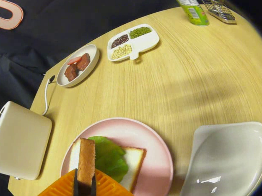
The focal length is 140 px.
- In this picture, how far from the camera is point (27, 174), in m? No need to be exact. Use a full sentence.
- Seen from the camera, point (27, 174) lies at a depth of 0.22 metres.
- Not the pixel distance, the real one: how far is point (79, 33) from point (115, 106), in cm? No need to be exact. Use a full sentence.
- From point (79, 33) to point (115, 106) it is 61 centimetres.
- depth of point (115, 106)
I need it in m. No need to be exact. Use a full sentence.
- From the viewpoint of this photo, point (115, 106) is 0.28 metres away.
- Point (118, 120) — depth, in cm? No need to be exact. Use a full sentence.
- The camera is separated from point (118, 120) by 21 centimetres.
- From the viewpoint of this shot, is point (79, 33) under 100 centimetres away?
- Yes
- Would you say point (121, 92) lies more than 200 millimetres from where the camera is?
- Yes
